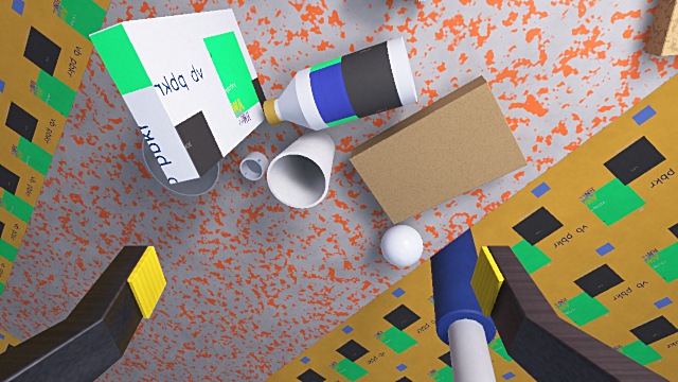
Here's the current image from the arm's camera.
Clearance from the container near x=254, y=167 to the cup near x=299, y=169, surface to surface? 46 millimeters
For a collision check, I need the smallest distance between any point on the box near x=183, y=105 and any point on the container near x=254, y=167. 46 millimeters
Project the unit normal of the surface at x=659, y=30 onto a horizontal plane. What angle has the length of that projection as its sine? 90 deg
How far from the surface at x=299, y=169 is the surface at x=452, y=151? 188 millimeters
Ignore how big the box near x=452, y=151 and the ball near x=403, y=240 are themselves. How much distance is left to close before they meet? 11 millimeters
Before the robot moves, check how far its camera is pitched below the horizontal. 60 deg
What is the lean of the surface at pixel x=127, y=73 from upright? 90 deg
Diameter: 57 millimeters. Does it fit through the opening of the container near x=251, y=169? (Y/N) N
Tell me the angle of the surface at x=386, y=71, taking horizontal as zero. 19 deg
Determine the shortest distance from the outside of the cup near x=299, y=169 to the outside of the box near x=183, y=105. 38 millimeters
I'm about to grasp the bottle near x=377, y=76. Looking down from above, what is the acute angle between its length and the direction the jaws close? 20 deg
